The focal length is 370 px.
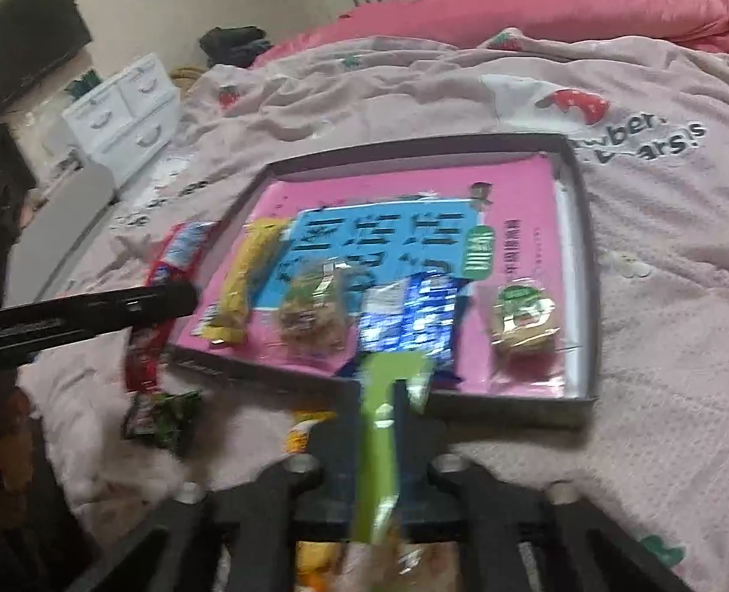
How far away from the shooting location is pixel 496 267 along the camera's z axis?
0.721 ft

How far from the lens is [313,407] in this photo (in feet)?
0.665

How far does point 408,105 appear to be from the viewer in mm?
404

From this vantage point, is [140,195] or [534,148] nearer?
[534,148]

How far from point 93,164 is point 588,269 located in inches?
56.88

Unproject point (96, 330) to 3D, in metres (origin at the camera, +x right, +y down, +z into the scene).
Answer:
(-0.115, 0.015, 0.126)

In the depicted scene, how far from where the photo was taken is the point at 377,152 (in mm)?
326

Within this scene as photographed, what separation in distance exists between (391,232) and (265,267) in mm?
104

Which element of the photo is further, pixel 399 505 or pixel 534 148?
pixel 534 148

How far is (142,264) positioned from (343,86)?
37.5cm

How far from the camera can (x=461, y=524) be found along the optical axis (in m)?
0.063

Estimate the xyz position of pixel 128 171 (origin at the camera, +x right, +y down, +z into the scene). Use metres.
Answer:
(-0.955, -0.498, 1.189)

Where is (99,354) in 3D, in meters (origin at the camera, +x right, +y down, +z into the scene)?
(-0.288, 0.063, 0.317)

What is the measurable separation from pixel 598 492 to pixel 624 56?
0.517 metres

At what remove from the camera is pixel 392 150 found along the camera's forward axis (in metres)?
0.319

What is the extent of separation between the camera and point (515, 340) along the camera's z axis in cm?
15.9

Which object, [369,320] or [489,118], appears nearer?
[369,320]

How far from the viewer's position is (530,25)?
1.501 ft

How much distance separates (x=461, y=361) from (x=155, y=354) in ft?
0.536

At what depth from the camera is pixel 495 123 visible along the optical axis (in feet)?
1.093

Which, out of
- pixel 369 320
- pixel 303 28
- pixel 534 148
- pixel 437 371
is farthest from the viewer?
pixel 303 28

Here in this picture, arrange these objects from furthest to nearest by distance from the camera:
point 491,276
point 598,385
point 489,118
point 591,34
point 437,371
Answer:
point 591,34, point 489,118, point 491,276, point 437,371, point 598,385

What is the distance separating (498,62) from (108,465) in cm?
61.0
